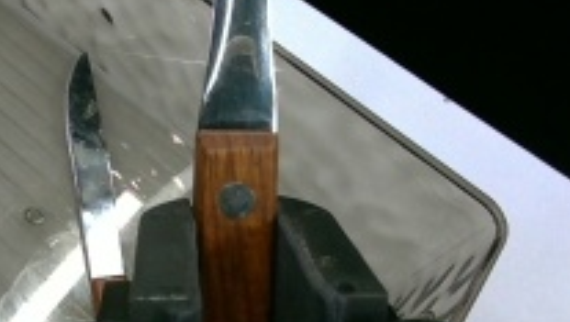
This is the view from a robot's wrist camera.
farther from camera (point (x=461, y=301) vs point (x=373, y=56)) = Point (x=373, y=56).
the wooden-handled knife seen at (x=89, y=172) camera range = 24.0 cm.
point (x=494, y=92)/point (x=450, y=103) closer to camera = Point (x=450, y=103).
sensor-to-point (x=81, y=37) distance = 26.3 cm.
depth reading for point (x=315, y=75) = 21.0 cm.
estimated depth of point (x=318, y=20) = 34.5 cm.
